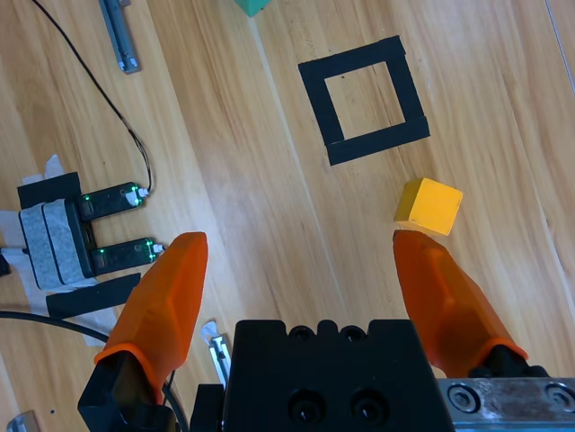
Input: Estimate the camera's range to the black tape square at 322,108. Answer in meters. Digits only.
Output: 0.336
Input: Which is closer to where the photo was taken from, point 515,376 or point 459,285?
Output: point 515,376
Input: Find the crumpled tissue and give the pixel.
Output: Crumpled tissue not found
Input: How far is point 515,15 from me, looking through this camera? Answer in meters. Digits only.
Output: 0.345
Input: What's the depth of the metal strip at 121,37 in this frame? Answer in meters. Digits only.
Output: 0.314
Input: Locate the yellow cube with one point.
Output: 430,205
